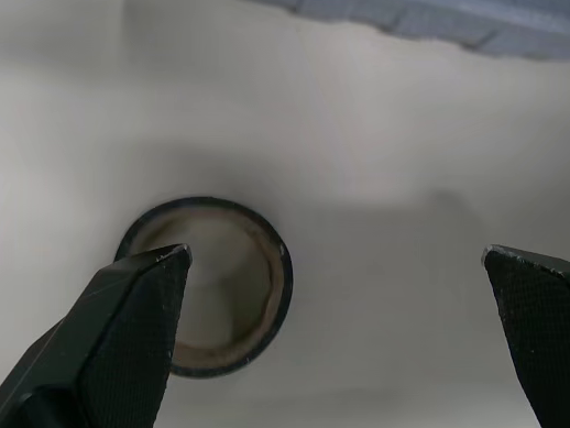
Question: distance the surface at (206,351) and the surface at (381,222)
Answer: 5.5 centimetres

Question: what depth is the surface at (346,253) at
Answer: 11.2 centimetres

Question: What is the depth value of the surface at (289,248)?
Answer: 11.0 centimetres

